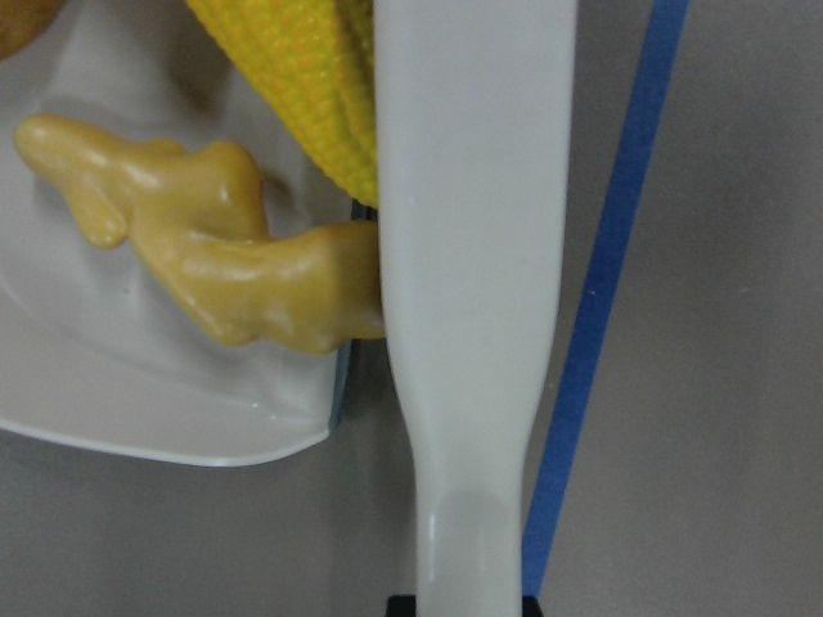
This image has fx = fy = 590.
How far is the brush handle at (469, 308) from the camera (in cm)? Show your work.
Physical size ≈ 3.1 cm
Endpoints: (385, 308), (556, 308)
Size in pixels = 556 - 385 = 171 px
Distance from the camera = focal length · physical size / size in pixels = 590 · 3.1 / 171 = 10.7 cm
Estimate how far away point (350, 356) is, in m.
0.203
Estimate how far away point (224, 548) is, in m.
0.221
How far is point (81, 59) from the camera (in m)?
0.198
